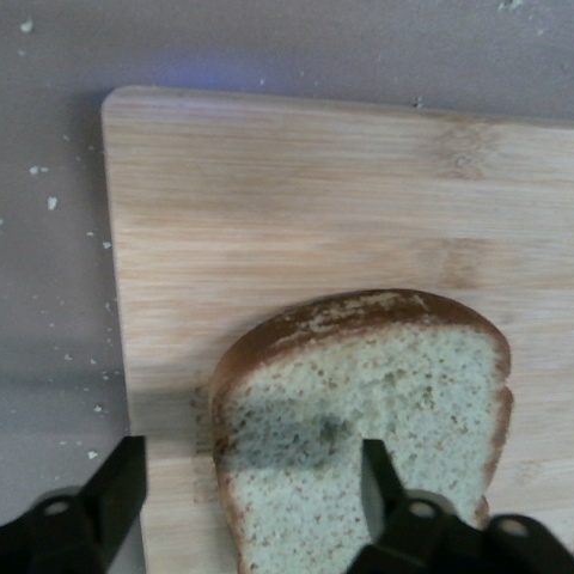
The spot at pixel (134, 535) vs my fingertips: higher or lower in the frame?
Lower.
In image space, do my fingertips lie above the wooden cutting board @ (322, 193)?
No.
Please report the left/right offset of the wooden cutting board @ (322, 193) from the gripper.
Right: 0.8 in.
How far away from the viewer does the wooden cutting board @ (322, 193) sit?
Approx. 5.2 in.
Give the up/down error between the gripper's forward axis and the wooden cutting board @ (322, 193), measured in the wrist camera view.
Up: 3.5 in.
